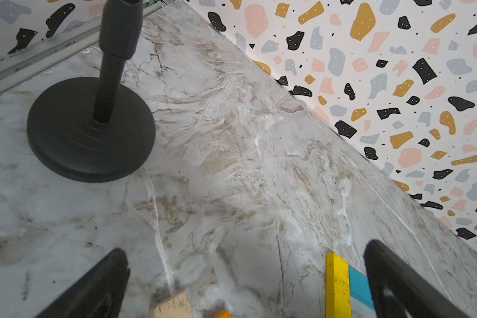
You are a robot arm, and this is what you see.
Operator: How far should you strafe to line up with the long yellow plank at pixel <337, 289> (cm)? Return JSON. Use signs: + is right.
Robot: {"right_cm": 12.9}
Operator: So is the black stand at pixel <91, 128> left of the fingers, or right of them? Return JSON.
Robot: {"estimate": "left"}
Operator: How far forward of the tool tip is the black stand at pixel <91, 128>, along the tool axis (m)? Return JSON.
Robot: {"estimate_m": 0.137}
